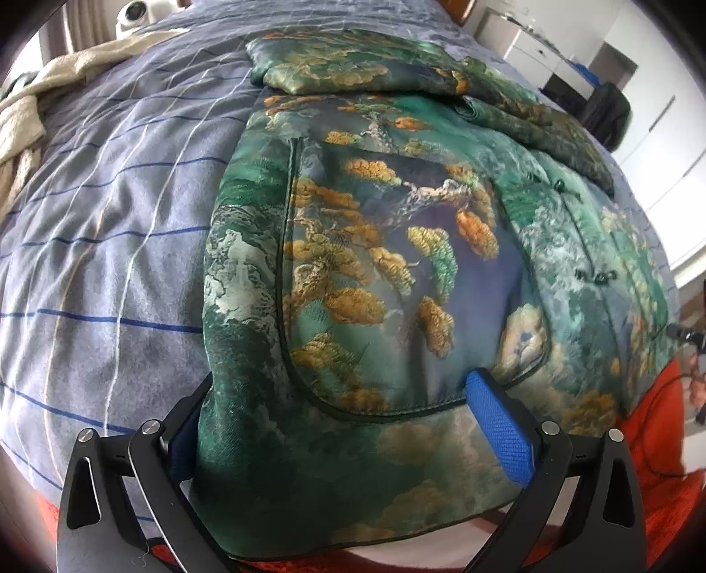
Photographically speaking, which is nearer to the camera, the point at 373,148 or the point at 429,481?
the point at 429,481

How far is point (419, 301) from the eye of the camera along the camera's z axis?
0.355 ft

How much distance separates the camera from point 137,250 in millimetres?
104

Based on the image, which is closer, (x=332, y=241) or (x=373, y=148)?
(x=332, y=241)

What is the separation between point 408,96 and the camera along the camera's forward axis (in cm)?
18.9

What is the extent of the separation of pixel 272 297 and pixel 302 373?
0.028m

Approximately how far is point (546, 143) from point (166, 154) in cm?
36.0

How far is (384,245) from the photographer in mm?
116

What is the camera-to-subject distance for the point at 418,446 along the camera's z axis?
86mm

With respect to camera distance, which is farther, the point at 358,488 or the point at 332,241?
the point at 332,241

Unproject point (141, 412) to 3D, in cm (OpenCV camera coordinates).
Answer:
(-8.2, 4.7, 7.6)

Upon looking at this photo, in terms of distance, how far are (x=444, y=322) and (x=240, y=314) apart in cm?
7.8

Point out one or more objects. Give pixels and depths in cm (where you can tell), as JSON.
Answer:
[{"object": "blue striped bedcover", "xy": [110, 247]}, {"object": "green brocade jacket", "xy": [397, 273], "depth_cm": 11.1}, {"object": "cream blanket", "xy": [27, 110]}]

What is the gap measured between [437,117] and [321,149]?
4.88 inches

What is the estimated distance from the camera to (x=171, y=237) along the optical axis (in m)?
0.109

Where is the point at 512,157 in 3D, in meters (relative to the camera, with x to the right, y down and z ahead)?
(0.134, -0.112, 0.177)

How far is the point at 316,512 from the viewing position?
0.071 meters

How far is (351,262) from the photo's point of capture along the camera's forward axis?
0.357 ft
